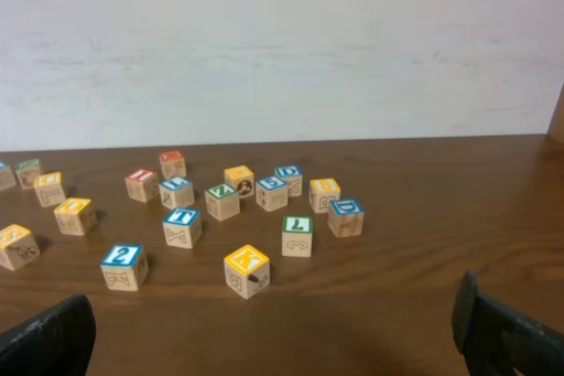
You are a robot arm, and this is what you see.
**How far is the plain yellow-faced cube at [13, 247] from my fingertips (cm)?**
35.1

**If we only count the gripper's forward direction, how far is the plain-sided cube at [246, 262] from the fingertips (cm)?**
18.9

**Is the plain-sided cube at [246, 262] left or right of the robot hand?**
left

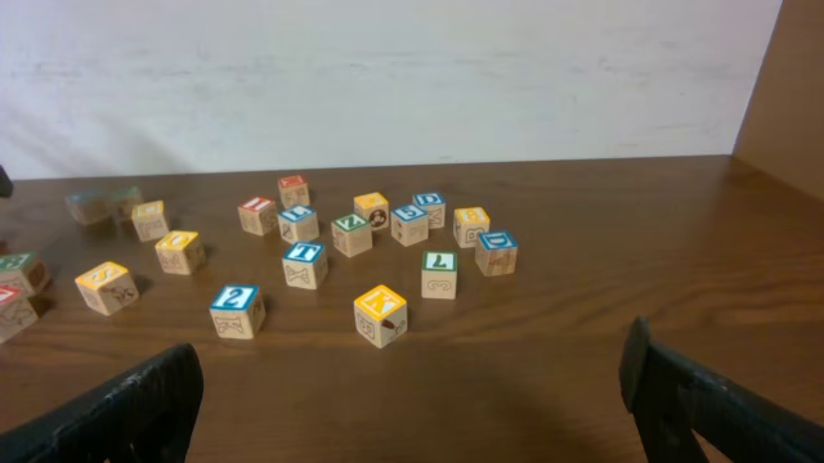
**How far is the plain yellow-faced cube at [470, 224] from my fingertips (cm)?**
33.3

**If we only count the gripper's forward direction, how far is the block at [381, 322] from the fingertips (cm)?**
17.7

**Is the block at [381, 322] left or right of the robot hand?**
left

